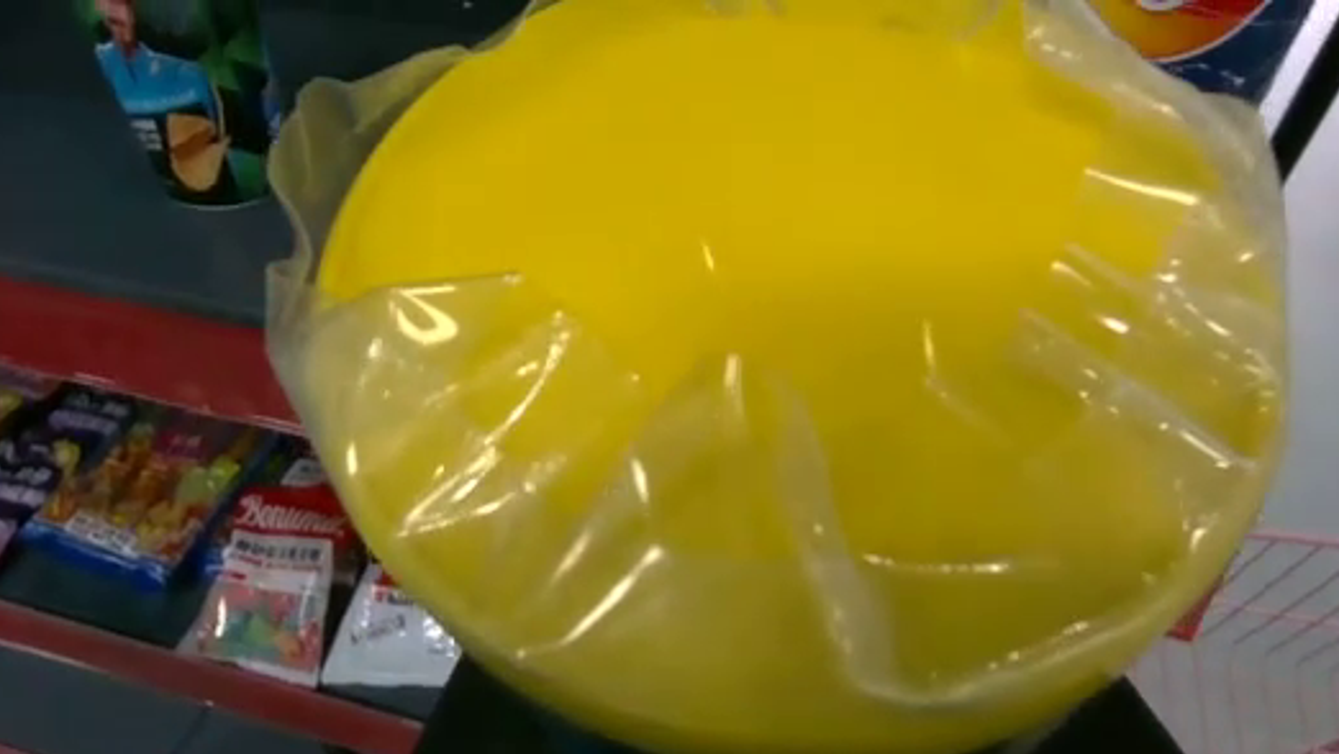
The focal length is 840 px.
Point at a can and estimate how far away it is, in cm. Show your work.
Position in the image: (185, 67)
Endpoints: (124, 110), (271, 74)
Span in the image = sqrt((271 - 124)**2 + (110 - 74)**2) = 151 px
Physical span ~ 6.2 cm
Distance = focal length * physical span / span in the image = 840 * 6.2 / 151 = 34.5 cm
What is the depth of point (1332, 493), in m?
1.53
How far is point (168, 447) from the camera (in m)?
0.79
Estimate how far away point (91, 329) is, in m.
0.35
